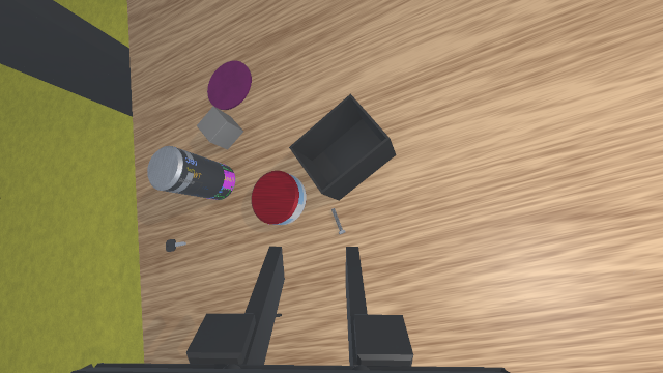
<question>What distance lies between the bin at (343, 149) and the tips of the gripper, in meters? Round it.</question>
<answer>0.31</answer>
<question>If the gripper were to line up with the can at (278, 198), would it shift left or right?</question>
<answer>left</answer>
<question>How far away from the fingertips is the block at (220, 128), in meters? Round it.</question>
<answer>0.40</answer>
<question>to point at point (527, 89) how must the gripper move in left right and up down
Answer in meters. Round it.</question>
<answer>0.27 to the right / 0.06 up</answer>
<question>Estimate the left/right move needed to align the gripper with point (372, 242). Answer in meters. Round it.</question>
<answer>0.07 to the right</answer>
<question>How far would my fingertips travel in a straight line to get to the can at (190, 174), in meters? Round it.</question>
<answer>0.33</answer>
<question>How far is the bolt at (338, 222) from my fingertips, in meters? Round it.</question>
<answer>0.27</answer>
